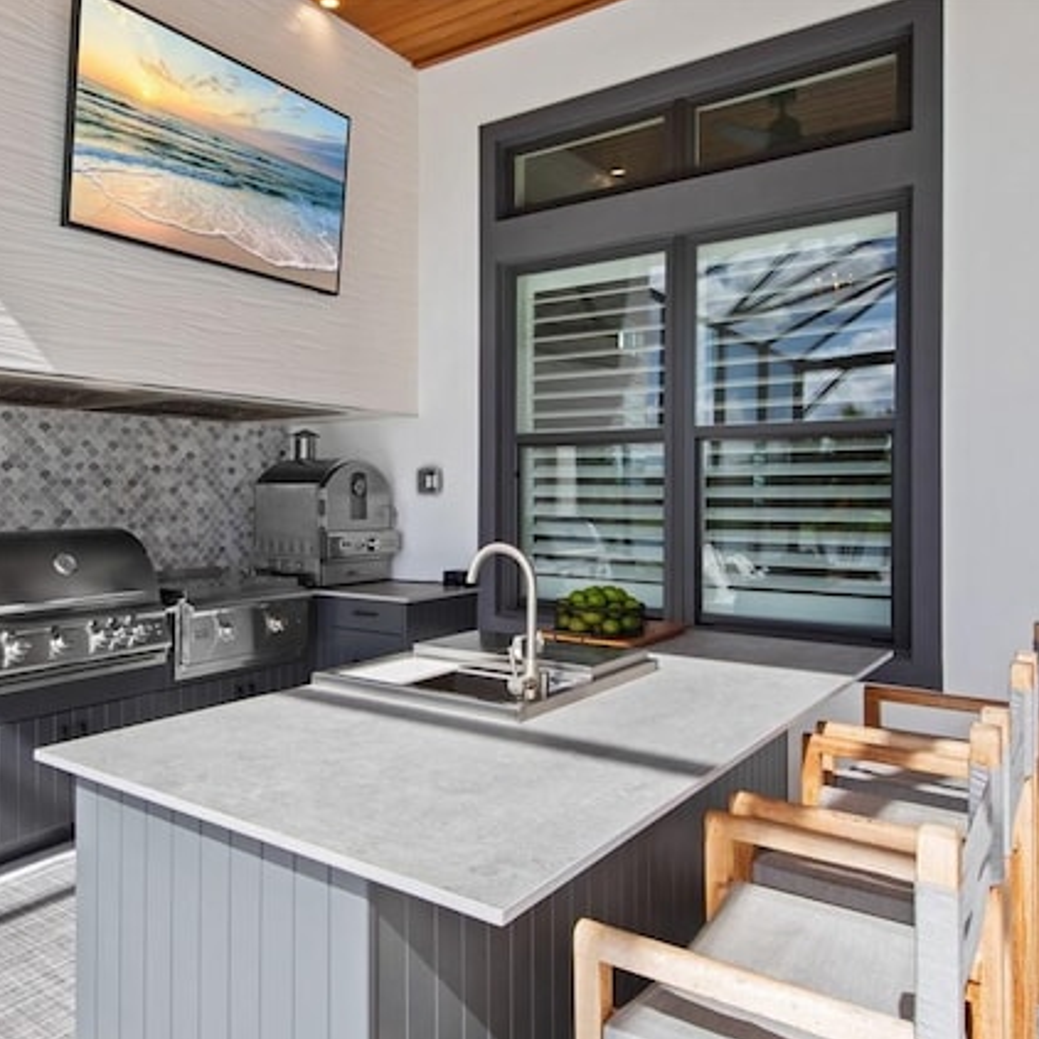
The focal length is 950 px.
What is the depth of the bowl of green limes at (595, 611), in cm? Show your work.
Edge pixels: (556, 608), (647, 616)
Real size ≈ 30.1 cm
Size in pixels = √((647 − 556)² + (616 − 608)²) = 91 px
Depth = focal length × real size / size in pixels = 950 × 30.1 / 91 = 314.2 cm
